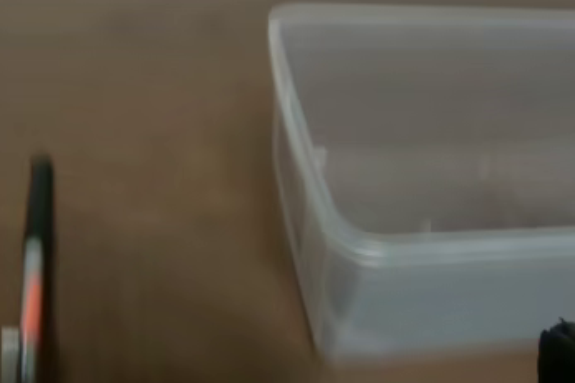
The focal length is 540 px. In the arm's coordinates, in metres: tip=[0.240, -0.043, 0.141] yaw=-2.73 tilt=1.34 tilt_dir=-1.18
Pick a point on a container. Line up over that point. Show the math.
Container: pixel (527, 151)
Where the gripper would land: below the image
Gap right in the image ≈ 0.205 m
Gap up in the image ≈ 0.265 m
Image right, in the arm's axes = (cos(yaw), sin(yaw)) = (cos(-2.73), sin(-2.73)) = (-0.916, -0.400)
Image up, in the arm's axes = (-sin(yaw), cos(yaw)) = (0.400, -0.916)
Move = gap right × image right + gap up × image up = 0.205 × (-0.916, -0.400) + 0.265 × (0.400, -0.916) = (-0.082, -0.325) m
Target = tip + move = (0.240, -0.043) + (-0.082, -0.325) = (0.158, -0.368) m
Length of the move = √((-0.082)² + (-0.325)²) = 0.335 m
Lined up before moving (within 0.02 m)? 0.335 ≥ 0.02, so no
